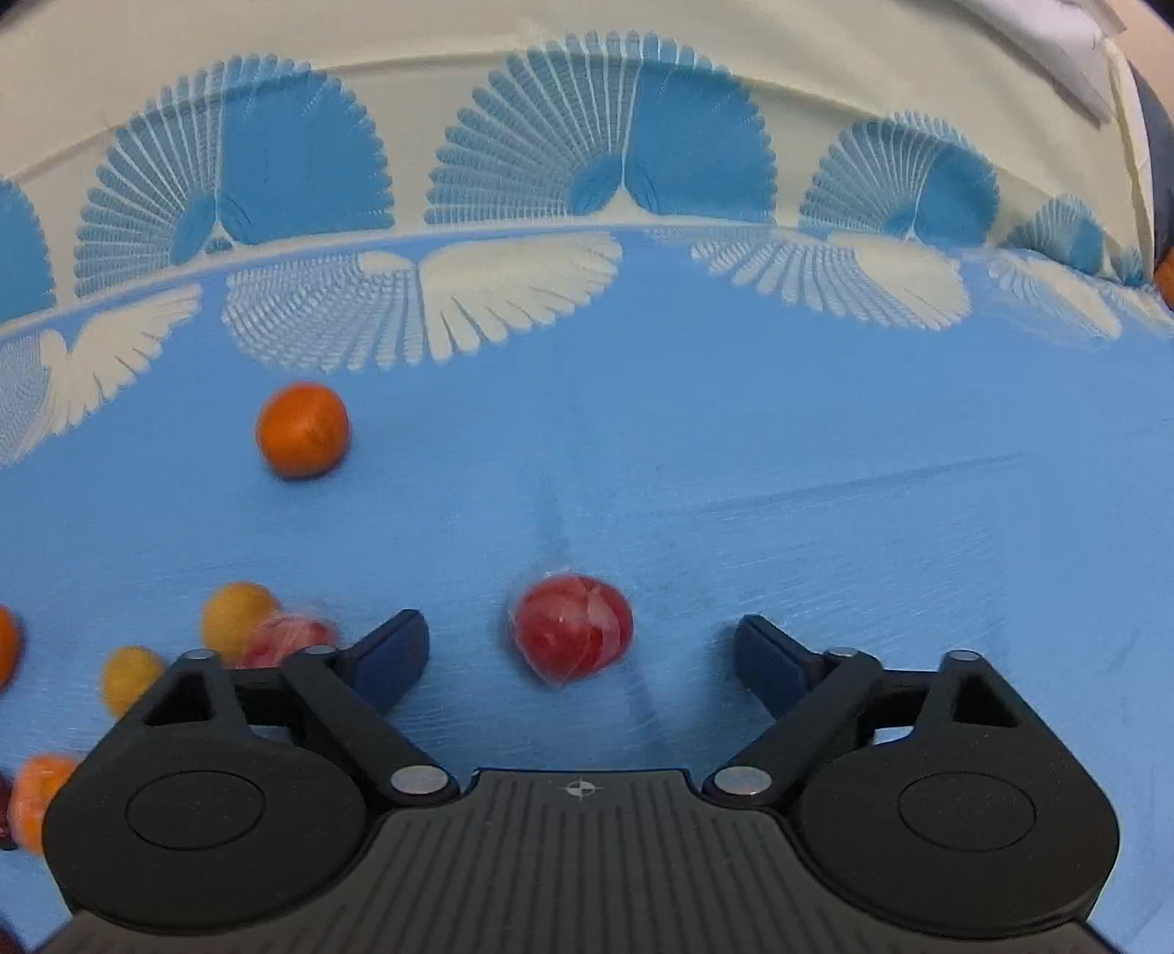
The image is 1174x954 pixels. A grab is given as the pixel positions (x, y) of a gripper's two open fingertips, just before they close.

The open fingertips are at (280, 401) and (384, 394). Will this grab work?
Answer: No

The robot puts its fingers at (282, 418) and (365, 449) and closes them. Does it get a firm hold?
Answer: Yes

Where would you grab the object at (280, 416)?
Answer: [[244, 477], [374, 414]]

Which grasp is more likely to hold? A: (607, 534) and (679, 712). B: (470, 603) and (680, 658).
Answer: B

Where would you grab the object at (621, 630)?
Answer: [[474, 631], [671, 626]]

